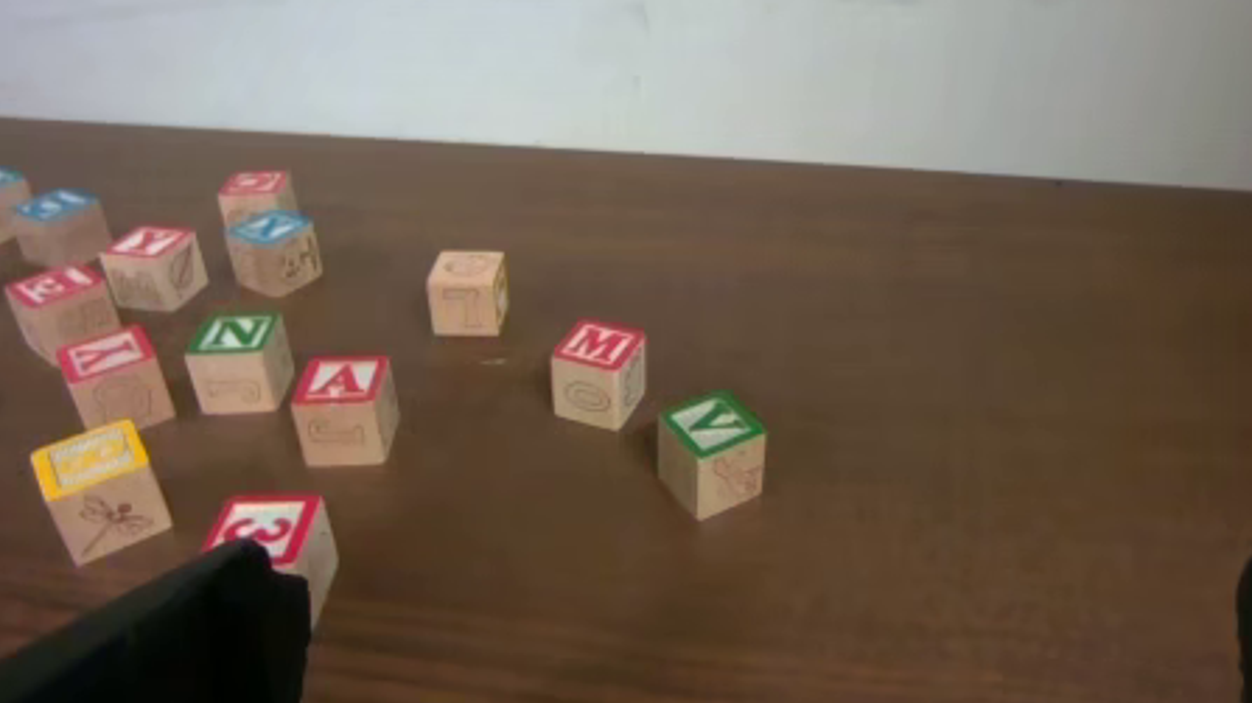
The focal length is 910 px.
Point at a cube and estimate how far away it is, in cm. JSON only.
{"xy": [96, 477], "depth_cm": 29.9}
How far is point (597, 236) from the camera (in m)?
0.528
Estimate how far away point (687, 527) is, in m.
0.332
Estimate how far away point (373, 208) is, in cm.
54.8
